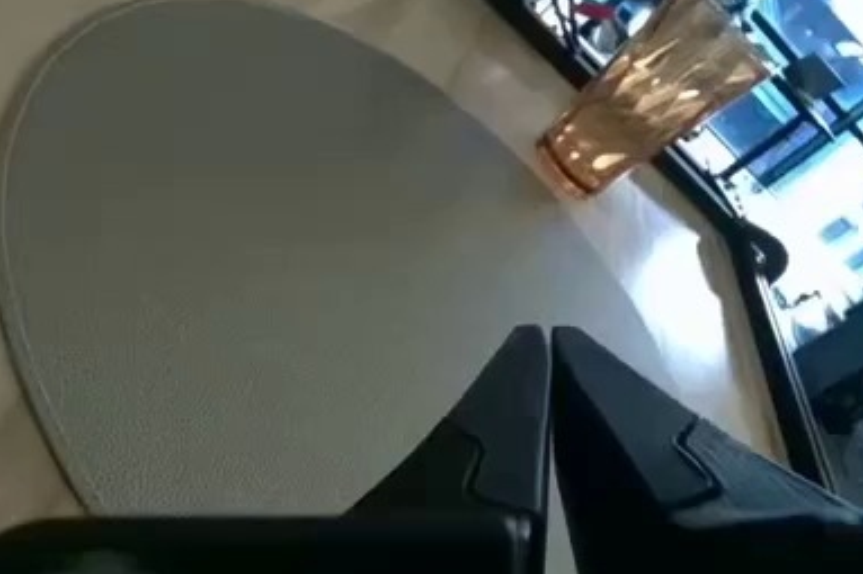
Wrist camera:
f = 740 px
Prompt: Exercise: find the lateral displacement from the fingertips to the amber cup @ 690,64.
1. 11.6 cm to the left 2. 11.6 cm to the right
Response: 2.

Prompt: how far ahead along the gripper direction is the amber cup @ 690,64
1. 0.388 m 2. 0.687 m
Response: 1.

